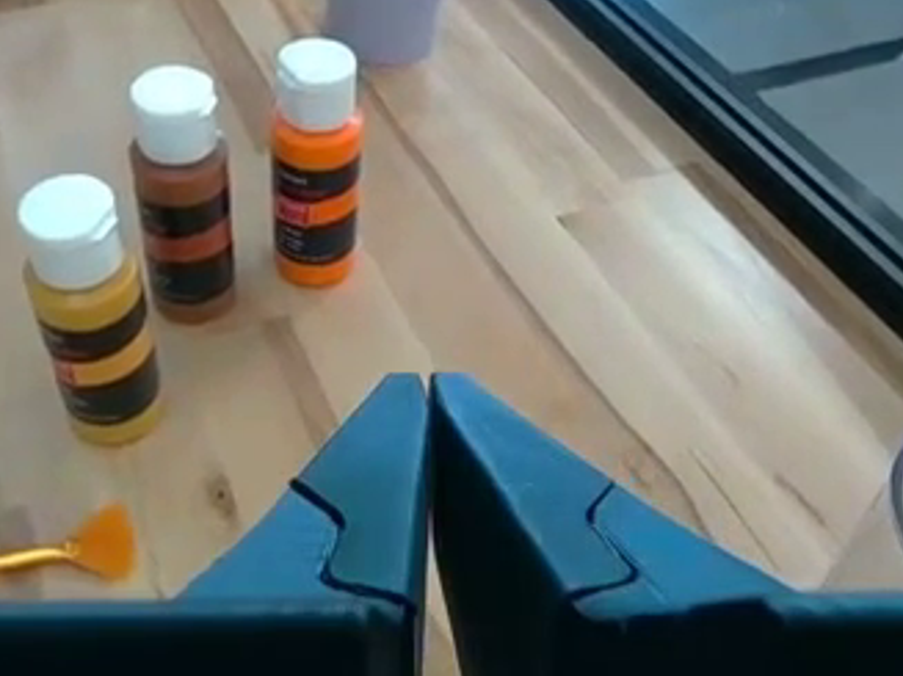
Input: Nudging the bottle @ 84,285 so it sits further from the image's vertical centre line means moving it which way, left or right?
Output: left
Input: Would the white cap @ 172,89 survive a crop that discards the right half of the image?
Output: yes
Input: Compared with panning left, does panning the camera right carry more or less chance of the bottle @ 84,285 blocking the middle of the view?
Output: less
